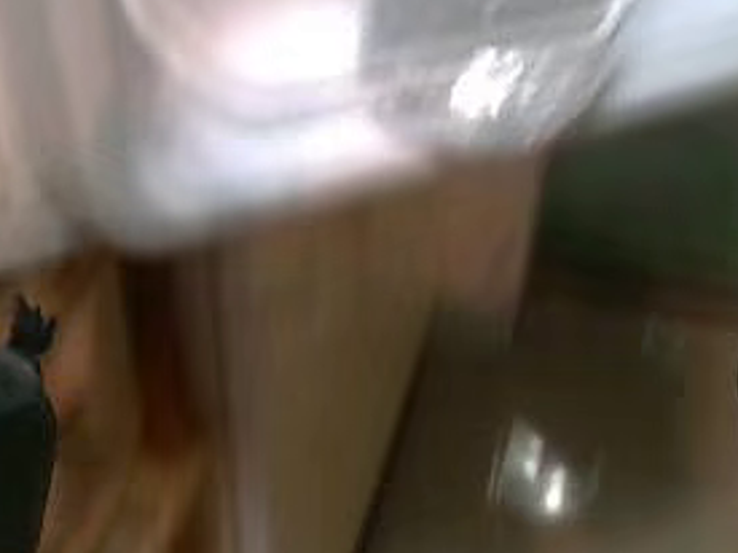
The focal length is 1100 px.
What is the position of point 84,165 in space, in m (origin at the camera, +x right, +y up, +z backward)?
(-0.068, 0.026, -0.256)

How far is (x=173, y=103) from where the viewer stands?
252 millimetres

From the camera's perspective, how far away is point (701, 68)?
285 millimetres

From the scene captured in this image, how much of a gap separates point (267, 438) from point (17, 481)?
1.427 ft

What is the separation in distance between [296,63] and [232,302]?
183 millimetres

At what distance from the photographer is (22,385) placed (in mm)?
87

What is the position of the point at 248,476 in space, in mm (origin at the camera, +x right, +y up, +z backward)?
(-58, -96, -523)

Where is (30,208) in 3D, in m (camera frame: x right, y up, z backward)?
(-0.087, 0.018, -0.276)

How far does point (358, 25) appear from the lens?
277 millimetres

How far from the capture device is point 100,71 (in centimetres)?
24.0

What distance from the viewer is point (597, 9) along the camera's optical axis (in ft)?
0.887

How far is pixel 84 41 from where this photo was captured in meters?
0.234

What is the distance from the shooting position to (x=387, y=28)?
276mm

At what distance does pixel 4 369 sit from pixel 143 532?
0.433 m

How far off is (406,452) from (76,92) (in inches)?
30.44

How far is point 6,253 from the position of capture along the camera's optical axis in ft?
0.964
